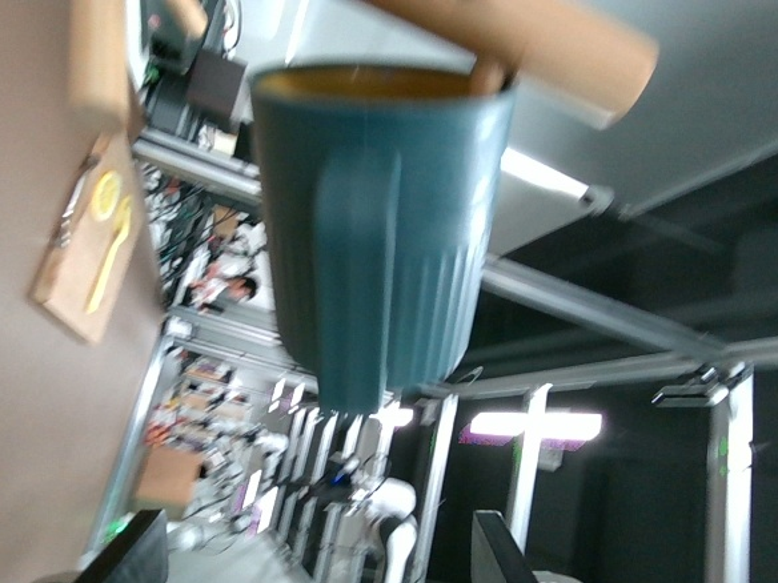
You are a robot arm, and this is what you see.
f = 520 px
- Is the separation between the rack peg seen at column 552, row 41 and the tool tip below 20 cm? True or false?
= true
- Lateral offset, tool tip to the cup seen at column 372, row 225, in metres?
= right by 0.015
